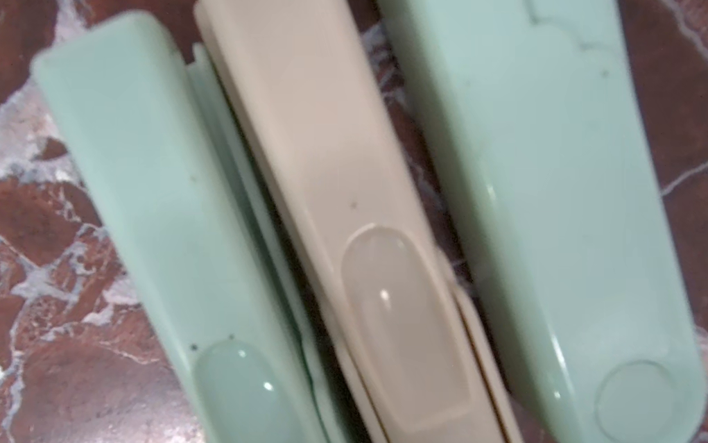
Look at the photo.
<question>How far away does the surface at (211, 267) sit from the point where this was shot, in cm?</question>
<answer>Maybe 7.6 centimetres.</answer>
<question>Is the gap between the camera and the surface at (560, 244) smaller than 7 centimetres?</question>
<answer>No.</answer>
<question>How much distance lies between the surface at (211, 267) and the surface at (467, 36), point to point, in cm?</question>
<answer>5.8 centimetres</answer>
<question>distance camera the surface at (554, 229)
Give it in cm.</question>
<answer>Around 9.2 centimetres.</answer>
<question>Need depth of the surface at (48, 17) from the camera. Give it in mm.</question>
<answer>About 105 millimetres from the camera.</answer>
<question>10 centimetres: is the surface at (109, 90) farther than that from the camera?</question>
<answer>No.</answer>
